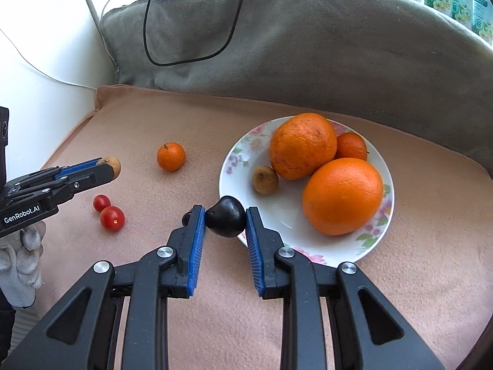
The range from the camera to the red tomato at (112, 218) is 21.0 cm.
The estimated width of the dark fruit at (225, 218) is 2.3 cm.
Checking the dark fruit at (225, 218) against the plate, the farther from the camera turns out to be the plate.
